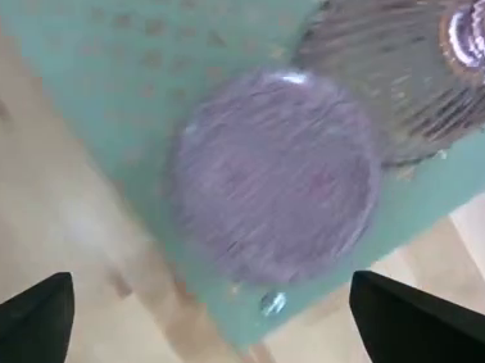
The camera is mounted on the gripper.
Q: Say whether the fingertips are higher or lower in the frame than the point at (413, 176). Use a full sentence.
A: In the frame, the fingertips appear lower than the point at (413, 176).
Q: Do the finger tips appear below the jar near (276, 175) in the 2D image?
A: Yes.
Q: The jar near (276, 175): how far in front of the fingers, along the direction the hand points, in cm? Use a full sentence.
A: The fingertips would come level with the jar near (276, 175) after a forward move of 1.9 cm.
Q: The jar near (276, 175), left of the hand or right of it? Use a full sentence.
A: In this image, the jar near (276, 175) sits on the gripper's right.
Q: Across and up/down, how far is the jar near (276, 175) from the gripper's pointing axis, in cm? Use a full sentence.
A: The alignment correction needed for the jar near (276, 175) in the end effector's frame is 1.6 cm to the right and 2.7 cm up.
